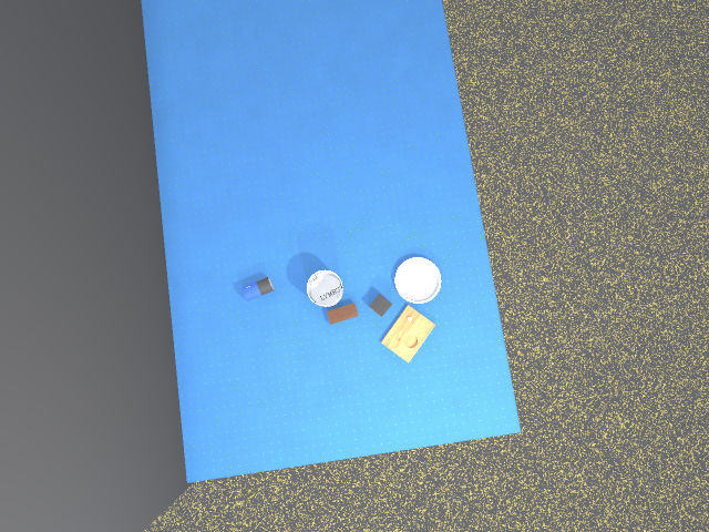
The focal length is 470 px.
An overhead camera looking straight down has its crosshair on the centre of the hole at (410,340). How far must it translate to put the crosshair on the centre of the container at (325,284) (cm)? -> 21 cm
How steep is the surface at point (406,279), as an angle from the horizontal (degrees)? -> 0°
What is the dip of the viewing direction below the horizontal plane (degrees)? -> 83°
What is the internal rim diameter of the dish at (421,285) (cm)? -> 9 cm
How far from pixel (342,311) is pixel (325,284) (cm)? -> 8 cm
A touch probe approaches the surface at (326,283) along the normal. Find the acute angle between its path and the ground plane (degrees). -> 90°
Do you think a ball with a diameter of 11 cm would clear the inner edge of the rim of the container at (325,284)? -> No
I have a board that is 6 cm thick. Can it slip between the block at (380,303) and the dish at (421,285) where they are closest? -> No
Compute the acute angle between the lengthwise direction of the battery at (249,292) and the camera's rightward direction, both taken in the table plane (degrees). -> 23°
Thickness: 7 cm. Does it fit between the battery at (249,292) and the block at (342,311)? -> Yes
